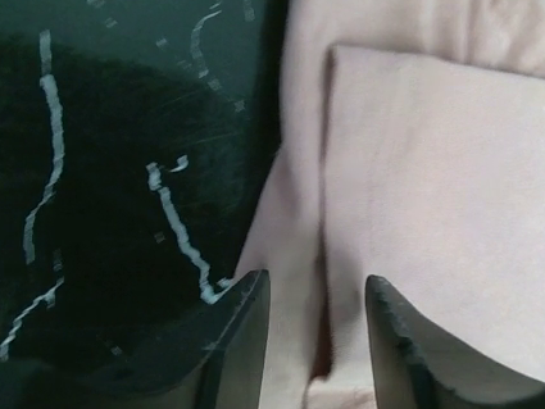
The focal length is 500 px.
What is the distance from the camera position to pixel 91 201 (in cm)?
13.2

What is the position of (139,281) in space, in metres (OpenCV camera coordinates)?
(-0.036, 0.021, 0.140)

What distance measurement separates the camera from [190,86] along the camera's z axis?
141 mm

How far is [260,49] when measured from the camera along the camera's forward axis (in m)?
0.150

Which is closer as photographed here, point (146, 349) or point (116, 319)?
point (146, 349)

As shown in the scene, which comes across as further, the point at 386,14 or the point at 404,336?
the point at 386,14

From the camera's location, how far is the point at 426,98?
17.1 cm

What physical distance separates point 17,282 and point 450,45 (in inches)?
6.10

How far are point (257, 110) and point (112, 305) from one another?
0.069 meters

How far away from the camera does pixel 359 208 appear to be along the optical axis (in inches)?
6.41

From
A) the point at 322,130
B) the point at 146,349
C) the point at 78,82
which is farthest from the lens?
the point at 322,130

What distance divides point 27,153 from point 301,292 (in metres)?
0.084

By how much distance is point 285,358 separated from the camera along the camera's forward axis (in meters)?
0.156

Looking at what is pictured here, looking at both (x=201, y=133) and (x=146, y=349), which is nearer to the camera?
(x=146, y=349)

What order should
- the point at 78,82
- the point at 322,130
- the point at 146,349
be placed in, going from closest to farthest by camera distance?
the point at 146,349, the point at 78,82, the point at 322,130

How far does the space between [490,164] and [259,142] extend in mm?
99

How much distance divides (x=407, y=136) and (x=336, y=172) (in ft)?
0.104

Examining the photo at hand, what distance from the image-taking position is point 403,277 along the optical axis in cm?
17.5

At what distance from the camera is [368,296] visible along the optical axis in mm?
143

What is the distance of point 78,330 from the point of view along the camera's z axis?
134mm

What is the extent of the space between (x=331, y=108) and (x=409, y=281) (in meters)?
0.070

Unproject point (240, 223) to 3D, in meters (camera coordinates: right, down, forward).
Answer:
(-0.009, 0.006, 0.153)

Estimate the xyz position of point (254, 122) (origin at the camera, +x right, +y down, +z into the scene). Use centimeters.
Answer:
(-0.5, -2.4, 15.1)
